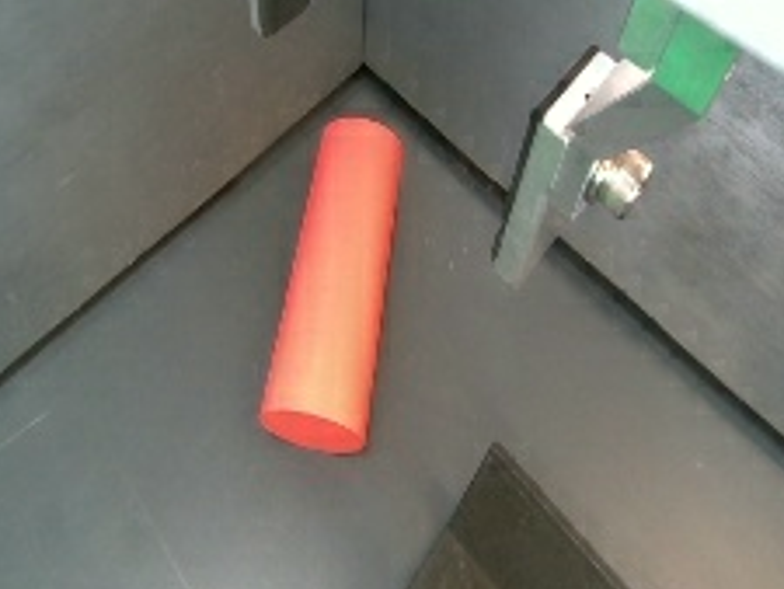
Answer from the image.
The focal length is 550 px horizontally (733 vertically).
- distance from the smooth red rod at (336, 280) to the board at (674, 54): 21 cm
- the smooth red rod_width: 5 cm
- the smooth red rod z-depth: 29 cm
